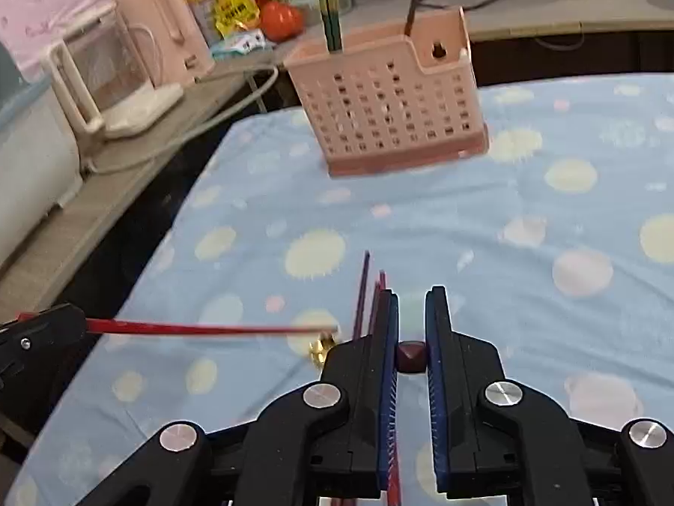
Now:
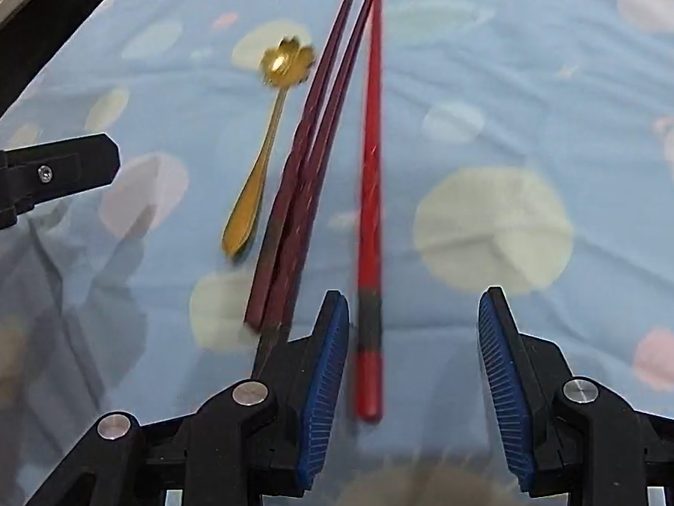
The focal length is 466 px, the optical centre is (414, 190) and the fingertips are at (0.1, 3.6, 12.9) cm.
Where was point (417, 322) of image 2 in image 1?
out of view
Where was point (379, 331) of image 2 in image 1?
out of view
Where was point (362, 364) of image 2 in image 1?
out of view
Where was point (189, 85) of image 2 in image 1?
[261, 364]
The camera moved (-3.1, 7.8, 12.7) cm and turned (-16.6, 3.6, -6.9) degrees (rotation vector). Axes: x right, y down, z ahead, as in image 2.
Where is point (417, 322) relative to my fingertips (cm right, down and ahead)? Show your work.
In image 1: out of view, so can't triangulate
Depth by eye ≈ 13.7 cm
Right of the camera = (x - centre x) · depth / focal length = (417 - 414) · 13.7 / 466 = 0.1 cm
Down from the camera = (y - centre y) · depth / focal length = (322 - 190) · 13.7 / 466 = 3.9 cm
Offset = (right, down, depth) - fingertips = (0.1, 3.9, 13.7) - (0.1, 3.6, 12.9) = (0.0, 0.3, 0.8) cm
If I closed now, would that point be between the fingertips? maybe
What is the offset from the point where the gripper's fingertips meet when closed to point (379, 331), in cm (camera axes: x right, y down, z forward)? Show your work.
In image 1: out of view, so can't triangulate
Depth by eye ≈ 13.5 cm
Right of the camera = (x - centre x) · depth / focal length = (379 - 414) · 13.5 / 466 = -1.0 cm
Down from the camera = (y - centre y) · depth / focal length = (331 - 190) · 13.5 / 466 = 4.1 cm
Offset = (right, down, depth) - fingertips = (-1.0, 4.1, 13.5) - (0.1, 3.6, 12.9) = (-1.1, 0.5, 0.6) cm
If I closed now, would that point be between the fingertips? yes
